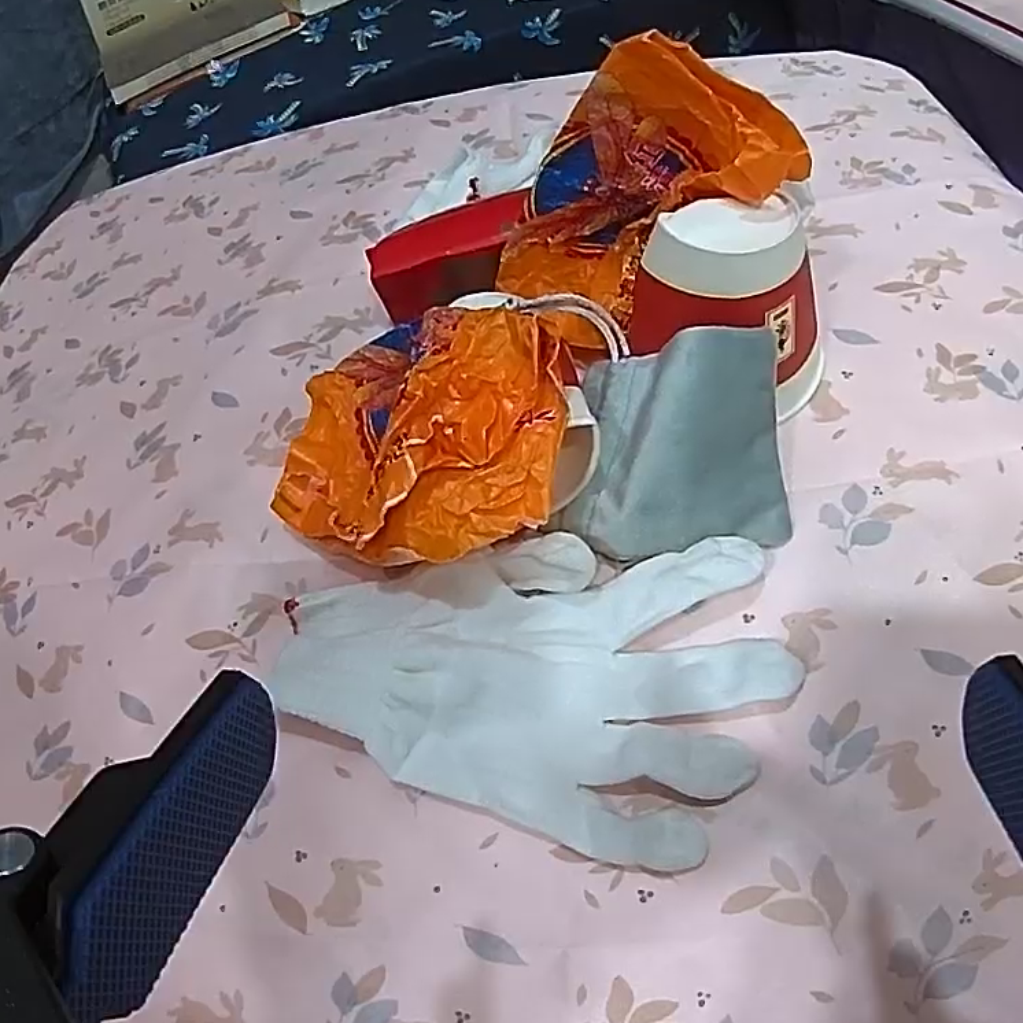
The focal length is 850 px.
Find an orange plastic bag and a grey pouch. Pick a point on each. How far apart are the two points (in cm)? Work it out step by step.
Orange plastic bag: pixel (658, 135), depth: about 29.5 cm
Grey pouch: pixel (689, 468), depth: about 27.6 cm
Offset in the image plane: about 12.0 cm
Depth offset = 29.5 - 27.6 = 1.9 cm
Total distance = sqrt(offset in the image plane^2 + depth offset^2) = sqrt(12.0^2 + 1.9^2) = 12.1 cm
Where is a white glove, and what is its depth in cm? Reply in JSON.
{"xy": [490, 697], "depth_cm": 25.0}
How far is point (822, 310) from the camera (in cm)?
36.8
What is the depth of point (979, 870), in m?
0.20
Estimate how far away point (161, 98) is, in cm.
73.7
